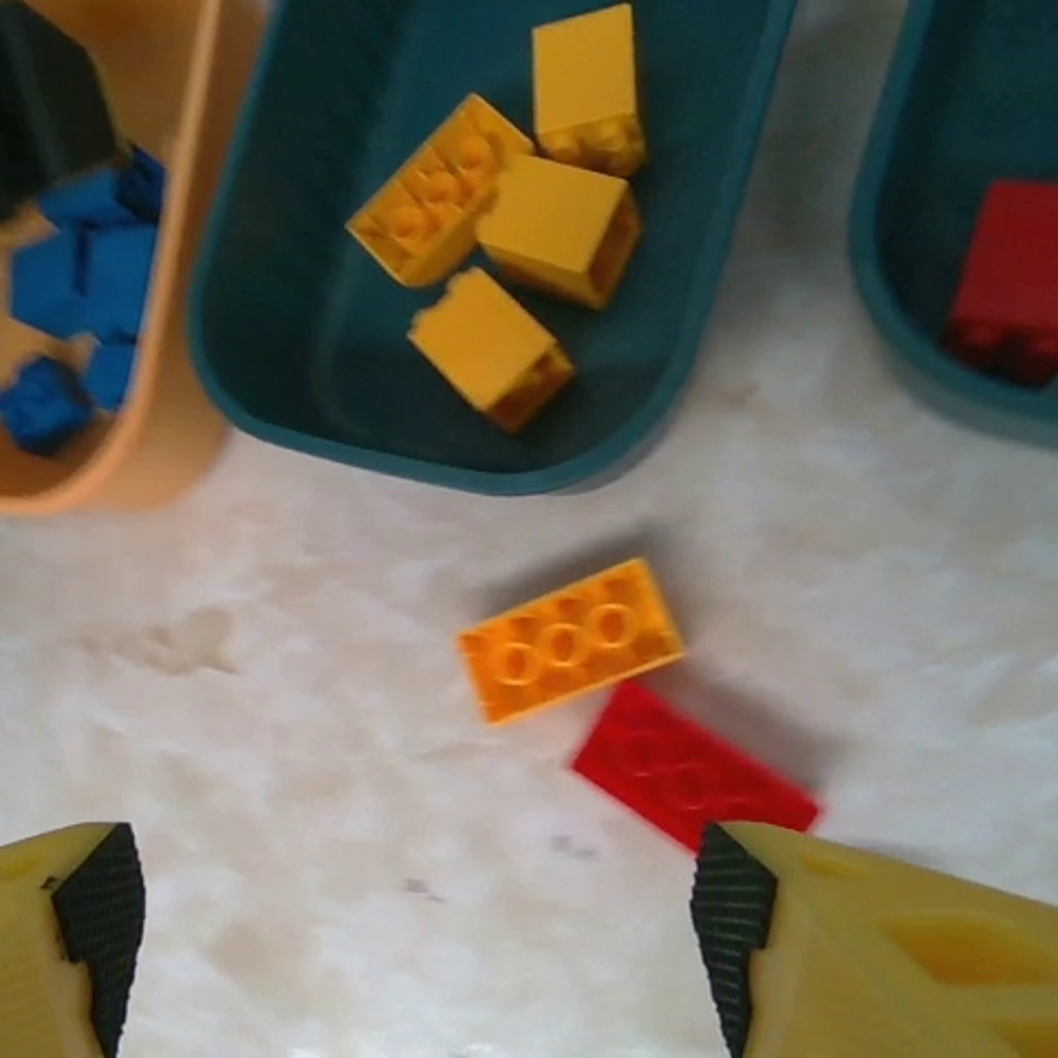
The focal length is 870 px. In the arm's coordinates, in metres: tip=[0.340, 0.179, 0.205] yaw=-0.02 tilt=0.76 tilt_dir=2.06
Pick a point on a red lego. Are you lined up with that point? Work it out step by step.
Red lego: pixel (693, 763)
Going straight down, the gripper lands at: (668, 765)
Gap right in the picture ≈ 0.007 m
Gap up in the picture ≈ 0.000 m
Picture right, in the arm's axes = (cos(yaw), sin(yaw)) = (cos(-0.02), sin(-0.02)) = (1.000, -0.020)
Picture up, in the arm's axes = (-sin(yaw), cos(yaw)) = (0.020, 1.000)
Move = gap right · picture right + gap up · picture up = 0.007 · (1.000, -0.020) + 0.000 · (0.020, 1.000) = (0.007, 0.000) m
Goal = tip + move = (0.340, 0.179) + (0.007, 0.000) = (0.347, 0.179) m
Length of the move = √(0.007² + 0.000²) = 0.007 m
Lined up (within 0.02 m)? 0.007 < 0.02, so yes
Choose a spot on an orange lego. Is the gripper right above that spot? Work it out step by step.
Orange lego: pixel (576, 640)
Going straight down, the gripper lands at: (668, 765)
Gap right in the picture ≈ -0.026 m
Gap up in the picture ≈ 0.036 m
Picture right, in the arm's axes = (cos(yaw), sin(yaw)) = (cos(-0.02), sin(-0.02)) = (1.000, -0.020)
Picture up, in the arm's axes = (-sin(yaw), cos(yaw)) = (0.020, 1.000)
Move = gap right · picture right + gap up · picture up = -0.026 · (1.000, -0.020) + 0.036 · (0.020, 1.000) = (-0.025, 0.037) m
Goal = tip + move = (0.340, 0.179) + (-0.025, 0.037) = (0.315, 0.216) m
Length of the move = √((-0.025)² + 0.037²) = 0.045 m
Lined up (within 0.02 m)? 0.045 ≥ 0.02, so no
